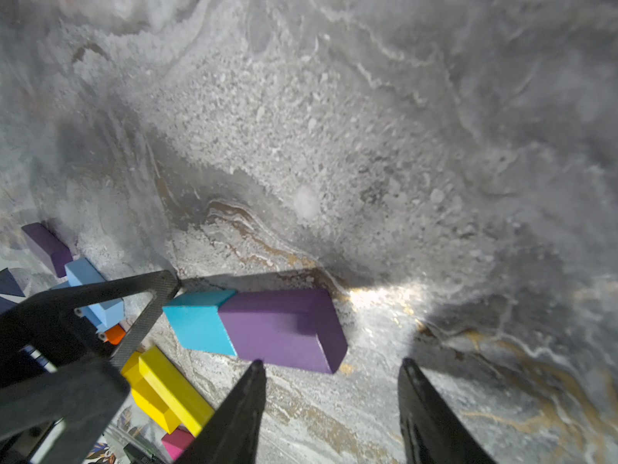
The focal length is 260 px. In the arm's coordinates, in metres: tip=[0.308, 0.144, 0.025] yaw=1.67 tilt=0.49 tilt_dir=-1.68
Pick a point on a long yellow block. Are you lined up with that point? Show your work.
Long yellow block: at (161, 374)
Spot straight below the gripper: (358, 338)
Gap right in the picture ≈ -0.176 m
Gap up in the picture ≈ -0.110 m
Picture right, in the arm's axes = (cos(yaw), sin(yaw)) = (cos(1.67), sin(1.67)) = (-0.099, 0.995)
Picture up, in the arm's axes = (-sin(yaw), cos(yaw)) = (-0.995, -0.099)
Move = gap right × picture right + gap up × picture up = -0.176 × (-0.099, 0.995) + (-0.110) × (-0.995, -0.099) = (0.127, -0.164) m
Target = tip + move = (0.308, 0.144) + (0.127, -0.164) = (0.435, -0.020) m
Distance to move = √(0.127² + (-0.164)²) = 0.207 m
Lined up (within 0.02 m)? 0.207 ≥ 0.02, so no
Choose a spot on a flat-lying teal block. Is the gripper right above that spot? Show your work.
Flat-lying teal block: at (192, 310)
Spot straight below the gripper: (358, 338)
Gap right in the picture ≈ -0.094 m
Gap up in the picture ≈ -0.011 m (as if seen from straight overhead; perspective puts the point's pixel above the landing spot)
Picture right, in the arm's axes = (cos(yaw), sin(yaw)) = (cos(1.67), sin(1.67)) = (-0.099, 0.995)
Picture up, in the arm's axes = (-sin(yaw), cos(yaw)) = (-0.995, -0.099)
Move = gap right × picture right + gap up × picture up = -0.094 × (-0.099, 0.995) + (-0.011) × (-0.995, -0.099) = (0.020, -0.092) m
Target = tip + move = (0.308, 0.144) + (0.020, -0.092) = (0.328, 0.052) m
Distance to move = √(0.020² + (-0.092)²) = 0.094 m
Lined up (within 0.02 m)? 0.094 ≥ 0.02, so no
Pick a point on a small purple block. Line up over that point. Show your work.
Small purple block: at (53, 253)
Spot straight below the gripper: (358, 338)
Gap right in the picture ≈ -0.314 m
Gap up in the picture ≈ -0.033 m (as if seen from straight overhead; perspective puts the point's pixel above the landing spot)
Picture right, in the arm's axes = (cos(yaw), sin(yaw)) = (cos(1.67), sin(1.67)) = (-0.099, 0.995)
Picture up, in the arm's axes = (-sin(yaw), cos(yaw)) = (-0.995, -0.099)
Move = gap right × picture right + gap up × picture up = -0.314 × (-0.099, 0.995) + (-0.033) × (-0.995, -0.099) = (0.064, -0.309) m
Target = tip + move = (0.308, 0.144) + (0.064, -0.309) = (0.372, -0.165) m
Distance to move = √(0.064² + (-0.309)²) = 0.316 m
Lined up before the move (within 0.02 m)? 0.316 ≥ 0.02, so no
